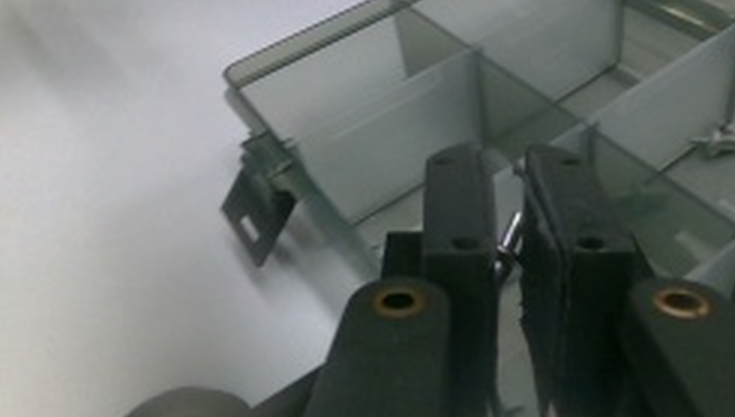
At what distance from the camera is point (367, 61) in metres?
0.23

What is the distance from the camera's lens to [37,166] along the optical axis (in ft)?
0.89

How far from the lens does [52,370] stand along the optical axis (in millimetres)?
199

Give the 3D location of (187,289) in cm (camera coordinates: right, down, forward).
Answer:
(-5.3, 2.4, 20.7)

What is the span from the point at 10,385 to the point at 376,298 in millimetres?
168

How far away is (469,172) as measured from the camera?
0.308 feet

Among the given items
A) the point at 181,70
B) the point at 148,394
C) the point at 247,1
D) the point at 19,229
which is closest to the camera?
the point at 148,394

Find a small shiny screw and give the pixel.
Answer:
[508, 235]

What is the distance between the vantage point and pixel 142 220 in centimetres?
23.4

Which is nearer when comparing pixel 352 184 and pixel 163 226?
pixel 352 184

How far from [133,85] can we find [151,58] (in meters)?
0.02

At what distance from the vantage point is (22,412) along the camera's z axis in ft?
0.63

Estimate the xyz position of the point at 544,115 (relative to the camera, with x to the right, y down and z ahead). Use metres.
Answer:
(0.048, -0.025, 0.171)

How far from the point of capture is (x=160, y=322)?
0.20 metres

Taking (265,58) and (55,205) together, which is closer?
(265,58)

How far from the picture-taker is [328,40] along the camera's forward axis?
21.7cm

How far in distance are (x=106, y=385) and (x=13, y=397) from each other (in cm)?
2.7

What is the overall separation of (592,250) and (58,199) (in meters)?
0.23
